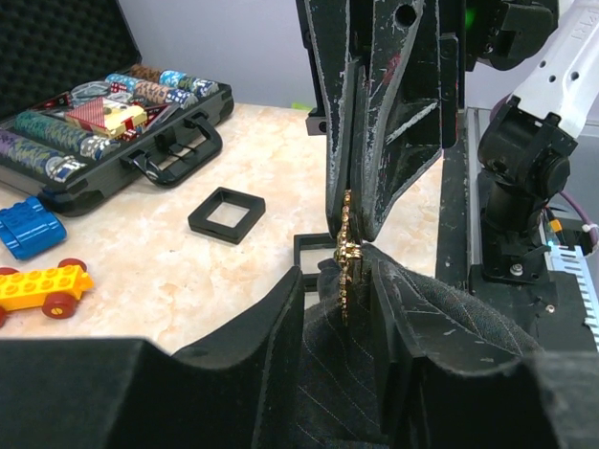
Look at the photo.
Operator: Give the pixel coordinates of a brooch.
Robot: <345, 253>
